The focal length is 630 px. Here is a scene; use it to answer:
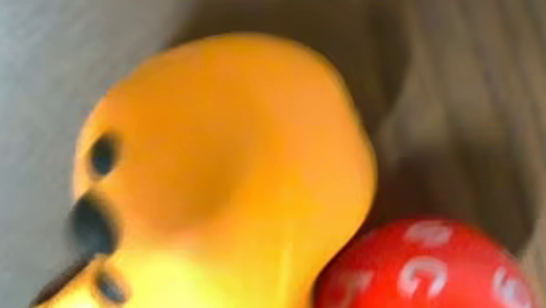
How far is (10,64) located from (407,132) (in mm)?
113

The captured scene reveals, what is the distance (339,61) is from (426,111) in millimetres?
34

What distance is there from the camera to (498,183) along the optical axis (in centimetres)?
20.9

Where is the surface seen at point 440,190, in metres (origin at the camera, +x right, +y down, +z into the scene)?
(0.056, 0.012, 0.206)

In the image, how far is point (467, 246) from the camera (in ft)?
0.541

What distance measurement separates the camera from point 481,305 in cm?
15.4

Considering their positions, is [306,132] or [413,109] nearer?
[306,132]

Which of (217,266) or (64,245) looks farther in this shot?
(64,245)

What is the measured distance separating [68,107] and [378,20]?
8.9 cm

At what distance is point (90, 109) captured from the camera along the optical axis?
177mm

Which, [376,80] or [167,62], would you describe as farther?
[376,80]

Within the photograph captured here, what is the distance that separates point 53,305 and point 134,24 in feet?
0.254

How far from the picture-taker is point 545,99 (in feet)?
0.664

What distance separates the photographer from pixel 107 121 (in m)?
0.135

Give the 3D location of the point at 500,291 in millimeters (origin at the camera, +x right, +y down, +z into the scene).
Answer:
(59, 36, 156)

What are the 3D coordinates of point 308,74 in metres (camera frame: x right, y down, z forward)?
(0.008, -0.017, 0.140)

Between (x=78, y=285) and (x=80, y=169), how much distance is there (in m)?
0.048

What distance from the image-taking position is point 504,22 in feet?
0.627

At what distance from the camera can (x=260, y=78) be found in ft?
0.445

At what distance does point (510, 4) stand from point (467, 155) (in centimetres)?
5.0

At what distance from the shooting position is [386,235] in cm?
17.3
